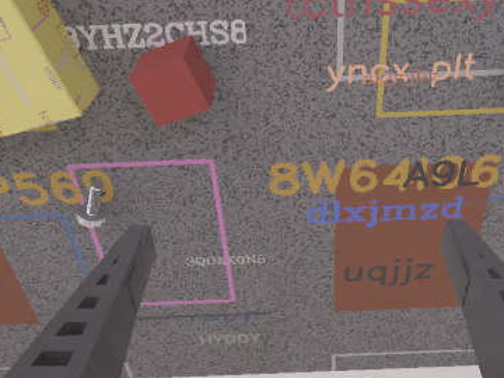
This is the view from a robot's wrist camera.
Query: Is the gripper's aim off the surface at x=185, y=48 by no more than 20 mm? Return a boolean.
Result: False
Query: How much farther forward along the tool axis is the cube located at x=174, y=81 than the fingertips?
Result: ~80 mm.
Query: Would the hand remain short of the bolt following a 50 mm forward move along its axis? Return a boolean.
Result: True
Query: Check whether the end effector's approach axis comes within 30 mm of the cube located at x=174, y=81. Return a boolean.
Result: False
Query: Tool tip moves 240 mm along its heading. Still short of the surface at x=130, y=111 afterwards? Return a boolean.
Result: False
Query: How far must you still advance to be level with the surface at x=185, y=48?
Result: ~90 mm.
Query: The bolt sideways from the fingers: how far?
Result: 104 mm to the left.
